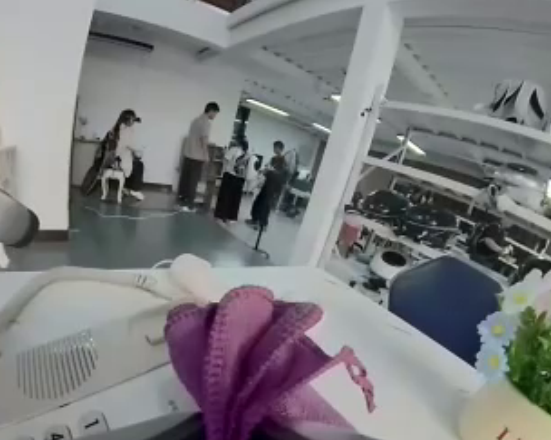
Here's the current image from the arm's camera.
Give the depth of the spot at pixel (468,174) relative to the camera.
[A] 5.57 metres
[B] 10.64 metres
A
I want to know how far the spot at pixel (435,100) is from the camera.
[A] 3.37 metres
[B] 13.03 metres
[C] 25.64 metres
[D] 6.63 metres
A
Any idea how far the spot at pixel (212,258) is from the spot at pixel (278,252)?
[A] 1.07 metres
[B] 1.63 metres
A
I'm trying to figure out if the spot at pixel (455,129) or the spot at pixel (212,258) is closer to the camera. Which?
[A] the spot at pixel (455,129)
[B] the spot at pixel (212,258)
A
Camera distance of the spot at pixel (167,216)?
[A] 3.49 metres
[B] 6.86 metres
A
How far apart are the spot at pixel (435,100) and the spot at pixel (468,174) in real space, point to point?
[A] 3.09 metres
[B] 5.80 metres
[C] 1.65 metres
A
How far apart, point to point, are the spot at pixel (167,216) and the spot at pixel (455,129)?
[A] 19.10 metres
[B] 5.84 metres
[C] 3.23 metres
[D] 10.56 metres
C
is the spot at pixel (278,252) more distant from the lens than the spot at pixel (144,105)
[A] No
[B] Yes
A
